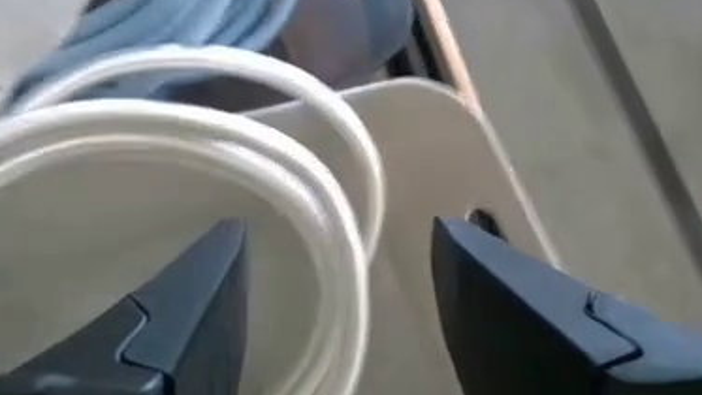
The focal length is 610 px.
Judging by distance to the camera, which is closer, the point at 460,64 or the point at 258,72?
the point at 258,72

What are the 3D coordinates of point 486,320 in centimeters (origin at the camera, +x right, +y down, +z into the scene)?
(1.9, 1.8, 9.2)

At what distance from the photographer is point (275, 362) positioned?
21.5 cm

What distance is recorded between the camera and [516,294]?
8.2 cm

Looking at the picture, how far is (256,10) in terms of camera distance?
18.5cm

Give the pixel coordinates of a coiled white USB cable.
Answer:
(76, 207)

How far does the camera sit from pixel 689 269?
1519 millimetres

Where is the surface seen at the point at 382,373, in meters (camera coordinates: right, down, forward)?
(0.011, 0.064, 0.233)

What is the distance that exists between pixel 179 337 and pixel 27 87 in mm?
86

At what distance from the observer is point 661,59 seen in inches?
67.85

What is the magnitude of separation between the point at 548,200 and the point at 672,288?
0.35 metres

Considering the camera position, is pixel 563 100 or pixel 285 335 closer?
pixel 285 335

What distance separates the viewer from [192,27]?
16.3cm

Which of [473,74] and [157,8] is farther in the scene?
[473,74]

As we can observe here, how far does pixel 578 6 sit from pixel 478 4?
31.5cm

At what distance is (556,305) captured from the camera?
0.08 m

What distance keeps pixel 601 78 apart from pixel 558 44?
0.14m

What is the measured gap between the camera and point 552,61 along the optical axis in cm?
158.3
